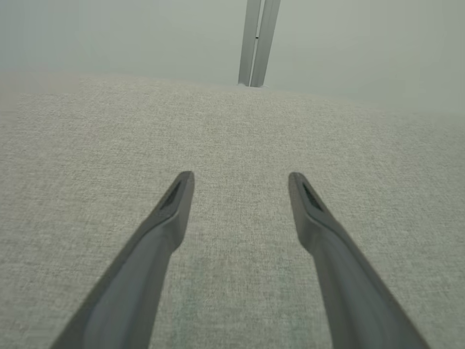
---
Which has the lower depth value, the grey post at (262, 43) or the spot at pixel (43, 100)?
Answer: I'd say the spot at pixel (43, 100).
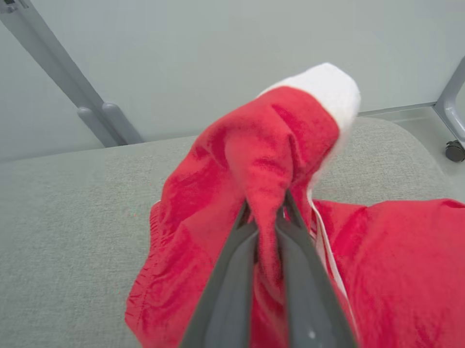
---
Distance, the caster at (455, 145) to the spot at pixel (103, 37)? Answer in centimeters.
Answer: Looks like 94.3 centimetres.
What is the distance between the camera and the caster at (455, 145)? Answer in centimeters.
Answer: Close to 61.8 centimetres.
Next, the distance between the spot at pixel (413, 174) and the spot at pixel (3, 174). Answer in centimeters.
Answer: I get 53.8 centimetres.
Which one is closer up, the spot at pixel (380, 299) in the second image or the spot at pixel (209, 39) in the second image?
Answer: The spot at pixel (380, 299) in the second image is closer to the camera.
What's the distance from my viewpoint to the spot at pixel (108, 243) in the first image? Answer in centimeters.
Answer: Close to 14.4 centimetres.
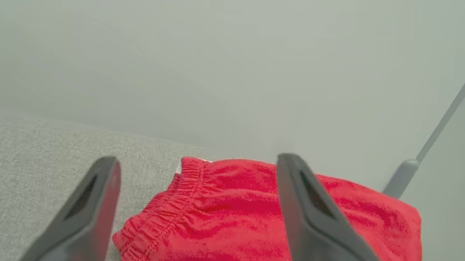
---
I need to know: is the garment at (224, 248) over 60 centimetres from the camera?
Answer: nope
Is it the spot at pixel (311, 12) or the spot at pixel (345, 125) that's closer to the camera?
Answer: The spot at pixel (311, 12), I think.
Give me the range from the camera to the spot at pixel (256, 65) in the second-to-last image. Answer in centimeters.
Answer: About 56.8 centimetres.
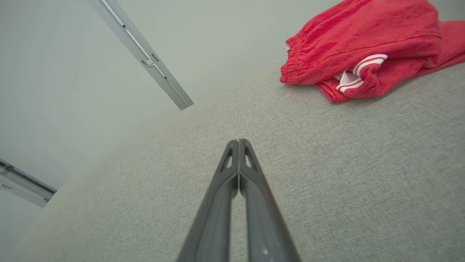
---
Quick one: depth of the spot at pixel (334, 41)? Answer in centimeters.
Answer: Somewhere near 23.8 centimetres.
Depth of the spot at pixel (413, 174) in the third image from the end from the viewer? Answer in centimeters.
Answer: Estimated at 26.0 centimetres.
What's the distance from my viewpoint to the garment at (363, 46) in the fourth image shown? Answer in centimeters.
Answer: It's 20.7 centimetres away.
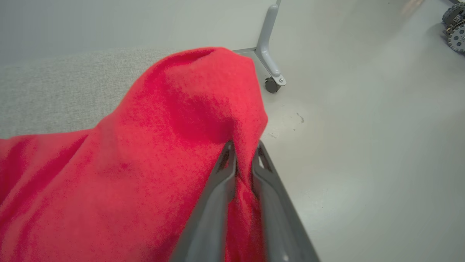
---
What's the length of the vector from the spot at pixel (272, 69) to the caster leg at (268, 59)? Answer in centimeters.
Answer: Somewhere around 4.4 centimetres.
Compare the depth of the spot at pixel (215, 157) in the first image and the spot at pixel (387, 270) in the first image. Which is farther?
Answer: It's the spot at pixel (215, 157) in the first image.
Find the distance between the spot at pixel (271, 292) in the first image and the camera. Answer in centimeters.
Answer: 13.3 centimetres or so.
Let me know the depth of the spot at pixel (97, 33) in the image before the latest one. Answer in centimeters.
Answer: 63.8 centimetres from the camera.
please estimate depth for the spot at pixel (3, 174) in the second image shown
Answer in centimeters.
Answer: Approximately 34.9 centimetres.
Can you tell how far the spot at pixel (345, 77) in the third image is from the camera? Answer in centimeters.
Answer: It's 79.9 centimetres away.
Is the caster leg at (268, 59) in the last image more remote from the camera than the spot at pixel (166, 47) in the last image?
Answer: yep
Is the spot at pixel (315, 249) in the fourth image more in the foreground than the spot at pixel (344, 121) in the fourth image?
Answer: yep
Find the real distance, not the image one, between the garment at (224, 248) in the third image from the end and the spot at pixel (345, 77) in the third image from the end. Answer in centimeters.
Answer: Around 62.3 centimetres.
